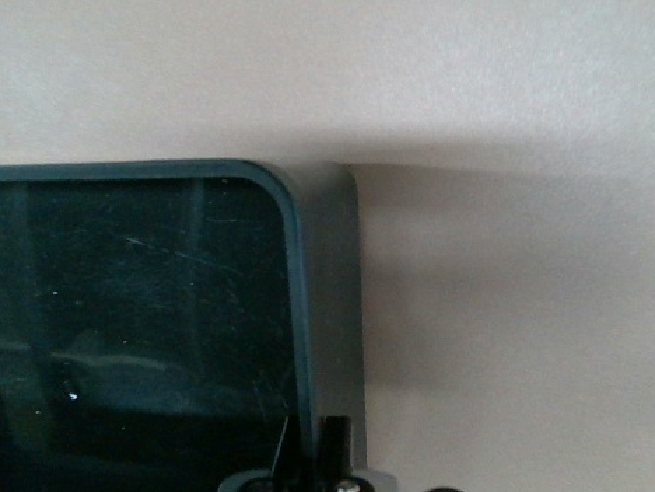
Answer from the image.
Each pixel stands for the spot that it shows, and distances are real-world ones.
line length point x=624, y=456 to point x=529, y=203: 11.9 centimeters
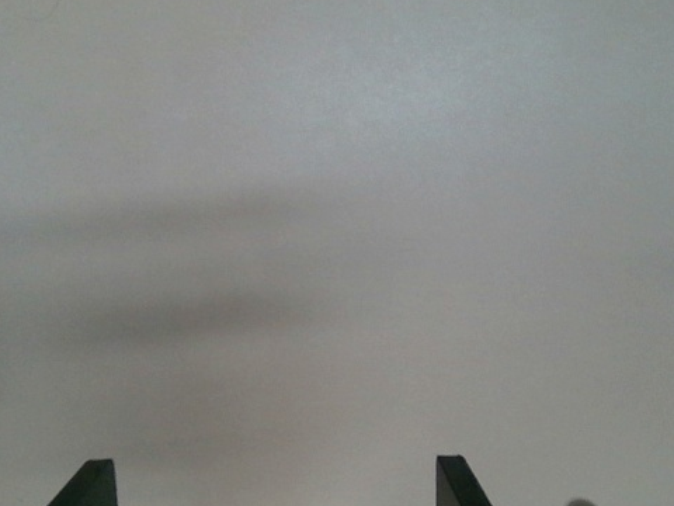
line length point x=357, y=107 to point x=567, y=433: 41.9 centimeters
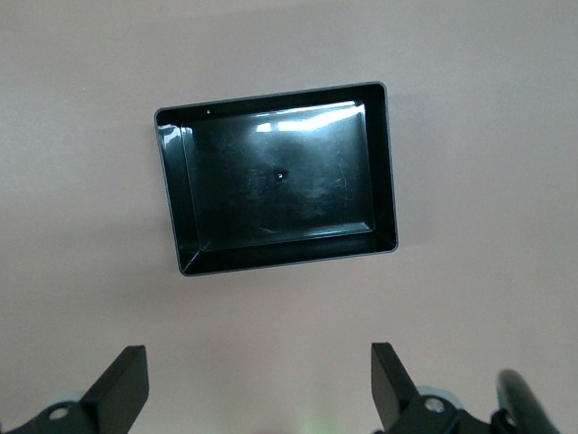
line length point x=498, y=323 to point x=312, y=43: 57.8 centimeters
